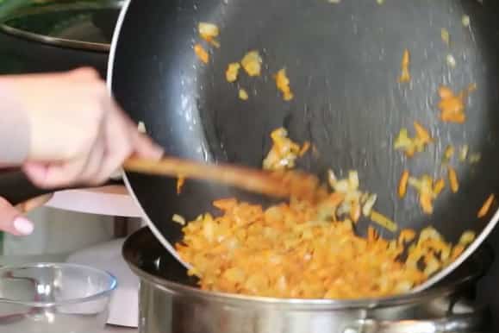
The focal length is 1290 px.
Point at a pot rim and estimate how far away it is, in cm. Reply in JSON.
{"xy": [300, 303], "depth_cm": 74.4}
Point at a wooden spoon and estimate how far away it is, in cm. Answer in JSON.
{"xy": [233, 176], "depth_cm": 83.5}
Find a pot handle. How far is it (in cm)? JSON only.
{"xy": [416, 330], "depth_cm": 74.8}
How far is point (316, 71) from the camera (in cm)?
88.4
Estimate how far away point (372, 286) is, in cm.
82.6
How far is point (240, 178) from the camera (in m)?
0.840
